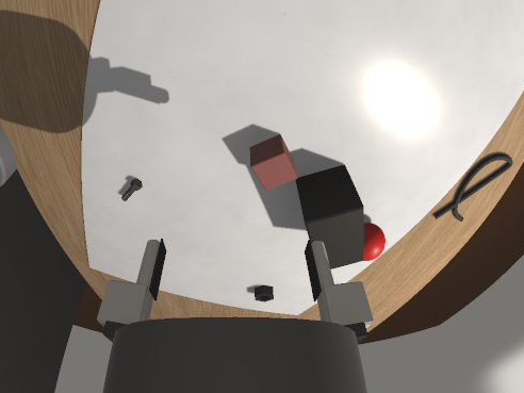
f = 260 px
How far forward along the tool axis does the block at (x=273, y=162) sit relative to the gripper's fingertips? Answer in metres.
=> 0.072 metres
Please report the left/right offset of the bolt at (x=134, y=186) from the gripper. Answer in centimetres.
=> left by 8.8 centimetres
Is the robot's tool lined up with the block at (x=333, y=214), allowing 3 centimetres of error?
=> no
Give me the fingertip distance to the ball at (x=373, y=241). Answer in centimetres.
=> 17.1 centimetres
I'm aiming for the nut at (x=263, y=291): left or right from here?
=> right
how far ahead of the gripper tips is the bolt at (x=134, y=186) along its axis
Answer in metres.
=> 0.092 metres
